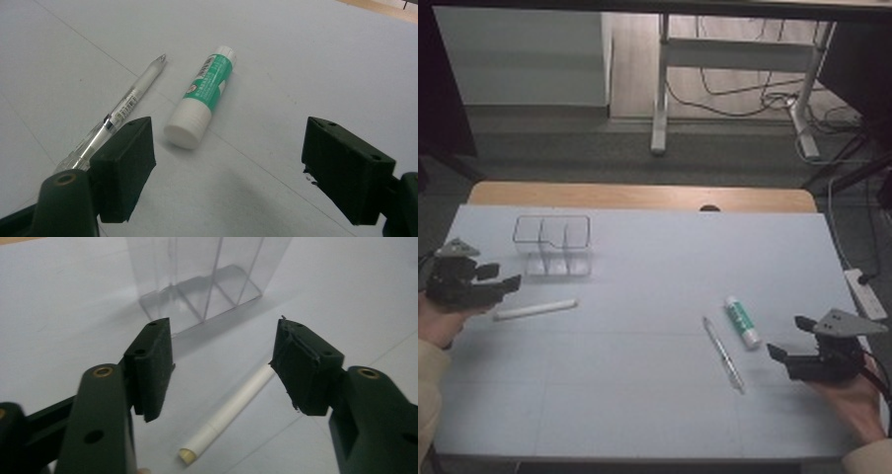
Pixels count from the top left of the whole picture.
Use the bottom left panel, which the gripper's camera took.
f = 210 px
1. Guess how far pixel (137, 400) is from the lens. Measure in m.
Relative to the camera, pixel (137, 400) sits at a depth of 0.086 m.
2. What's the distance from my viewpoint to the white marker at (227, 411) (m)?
The estimated depth of the white marker at (227, 411) from the camera is 0.164 m.
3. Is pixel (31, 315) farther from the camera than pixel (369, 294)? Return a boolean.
False
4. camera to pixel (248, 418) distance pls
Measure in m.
From the look of it, pixel (248, 418) is 0.171 m from the camera.
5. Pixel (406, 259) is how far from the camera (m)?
Looking through the camera, pixel (406, 259) is about 0.317 m away.
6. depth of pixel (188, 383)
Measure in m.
From the lens, pixel (188, 383) is about 0.178 m away.
